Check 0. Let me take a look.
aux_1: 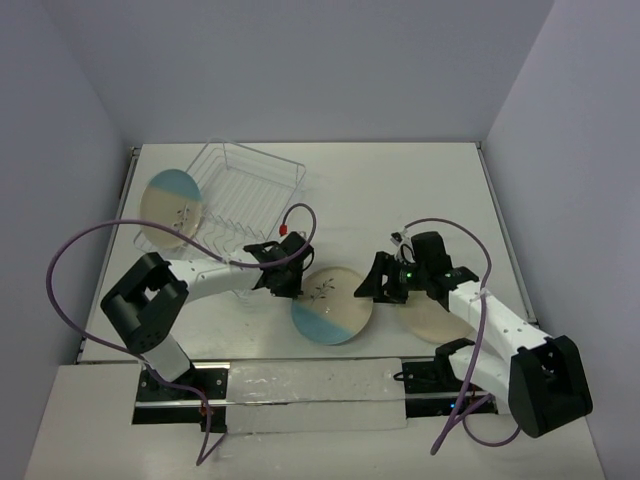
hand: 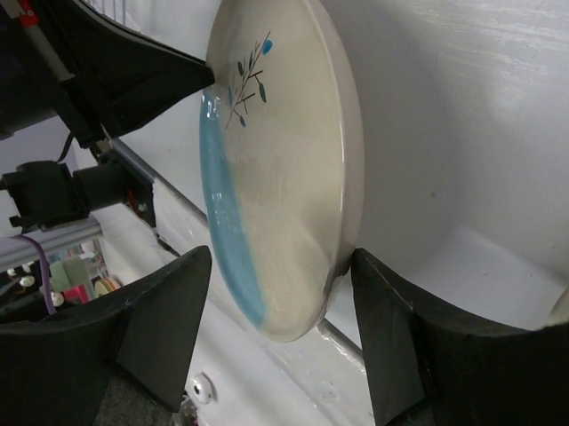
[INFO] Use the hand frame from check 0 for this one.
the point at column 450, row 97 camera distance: 15 cm
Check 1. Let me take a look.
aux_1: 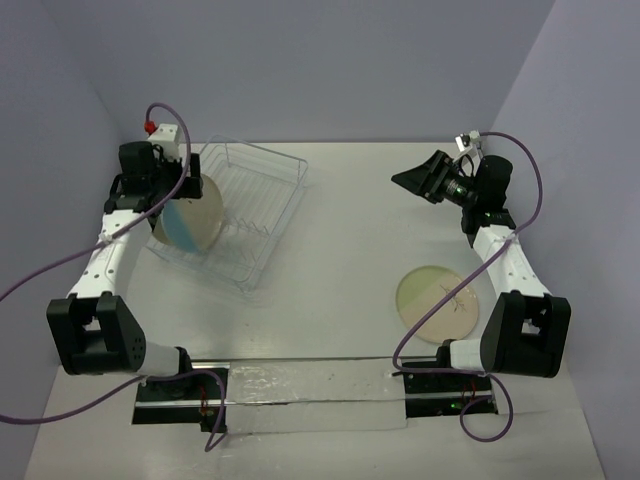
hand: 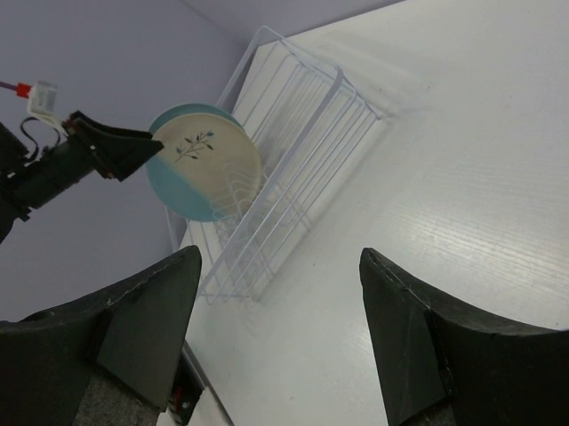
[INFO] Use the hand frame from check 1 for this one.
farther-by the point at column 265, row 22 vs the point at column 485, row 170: 42 cm
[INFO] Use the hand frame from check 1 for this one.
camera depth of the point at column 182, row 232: 94 cm
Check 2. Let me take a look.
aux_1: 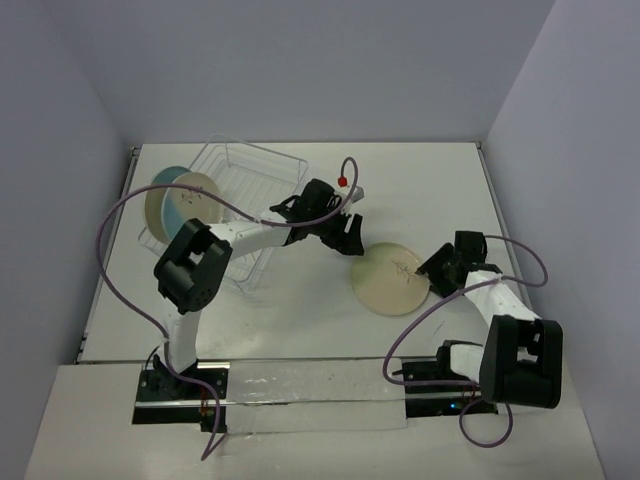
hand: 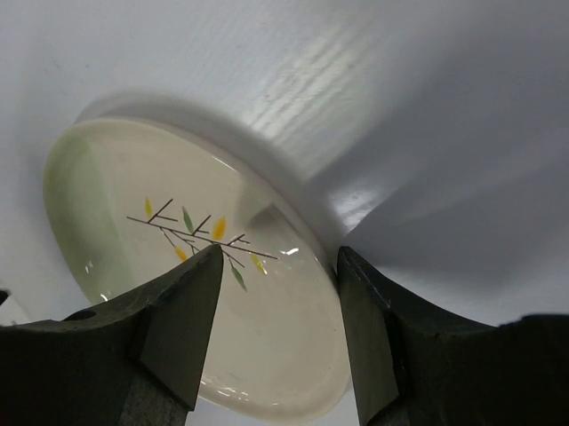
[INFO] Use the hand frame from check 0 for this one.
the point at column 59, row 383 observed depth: 6 cm
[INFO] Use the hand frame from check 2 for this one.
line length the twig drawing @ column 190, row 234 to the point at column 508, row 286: 14 cm
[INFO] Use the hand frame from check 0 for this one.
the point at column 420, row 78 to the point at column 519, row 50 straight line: 4 cm
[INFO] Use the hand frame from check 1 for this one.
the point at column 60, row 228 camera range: 79 cm
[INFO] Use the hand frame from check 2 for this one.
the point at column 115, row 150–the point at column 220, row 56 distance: 8 cm
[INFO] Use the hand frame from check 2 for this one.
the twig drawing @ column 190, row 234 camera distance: 18 cm
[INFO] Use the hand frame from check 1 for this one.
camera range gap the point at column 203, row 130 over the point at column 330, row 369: 18 cm
